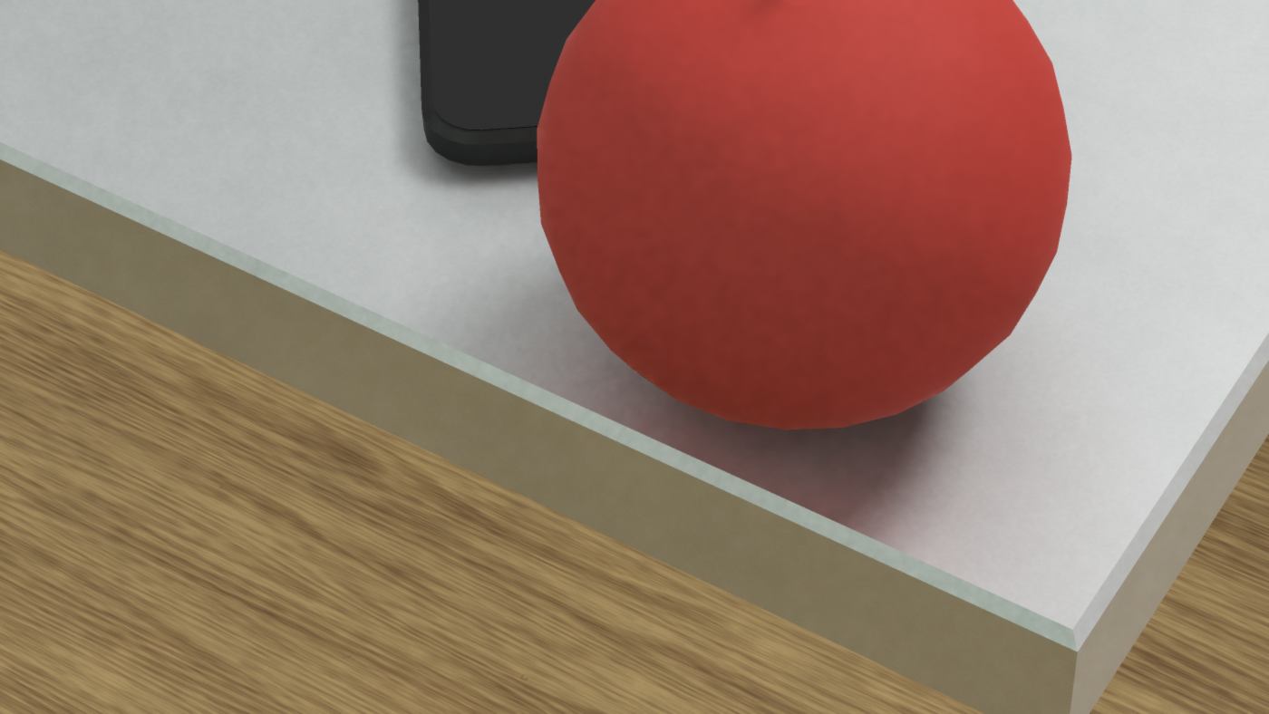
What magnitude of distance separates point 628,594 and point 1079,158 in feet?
3.700

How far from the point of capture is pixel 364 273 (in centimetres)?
51.8

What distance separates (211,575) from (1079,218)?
1.190 meters

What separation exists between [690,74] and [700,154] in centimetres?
1.2

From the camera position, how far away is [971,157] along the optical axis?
0.443m

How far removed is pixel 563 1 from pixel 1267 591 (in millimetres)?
1153

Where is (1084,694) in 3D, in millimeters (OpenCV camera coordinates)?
(70, 53, 478)

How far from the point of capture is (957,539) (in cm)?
47.5

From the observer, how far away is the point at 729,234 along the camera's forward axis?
440mm

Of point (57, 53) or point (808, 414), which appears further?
point (57, 53)

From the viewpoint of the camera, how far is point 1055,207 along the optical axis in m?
0.461

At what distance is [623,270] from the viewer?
1.485 feet

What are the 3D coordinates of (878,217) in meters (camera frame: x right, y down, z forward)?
(0.035, -0.020, 0.439)

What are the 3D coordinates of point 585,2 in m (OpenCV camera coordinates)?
(-0.009, -0.064, 0.551)

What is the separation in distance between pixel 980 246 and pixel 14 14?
20.9 cm

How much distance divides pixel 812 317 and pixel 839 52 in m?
0.039

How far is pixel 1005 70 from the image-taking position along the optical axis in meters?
0.451

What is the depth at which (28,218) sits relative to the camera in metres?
0.551

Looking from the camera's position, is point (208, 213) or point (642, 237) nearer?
point (642, 237)

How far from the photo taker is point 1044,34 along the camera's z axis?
0.553 meters
